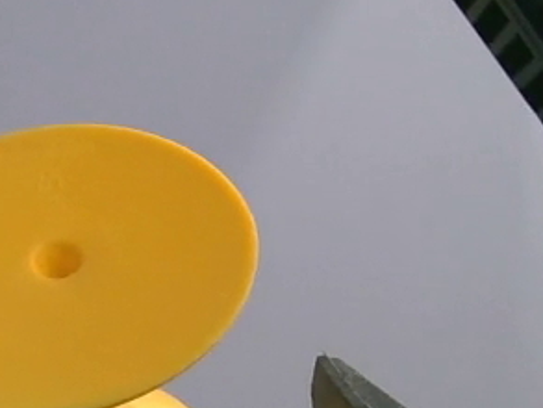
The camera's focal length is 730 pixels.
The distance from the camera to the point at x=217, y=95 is 0.73 m.
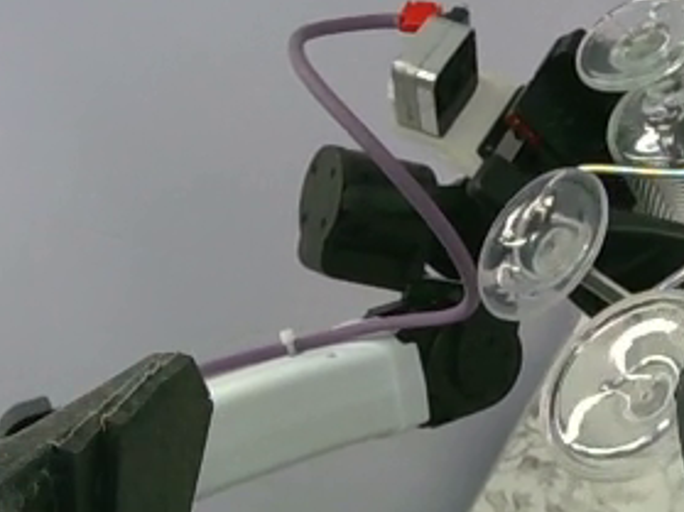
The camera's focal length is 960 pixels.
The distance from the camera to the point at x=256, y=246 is 0.82 m.
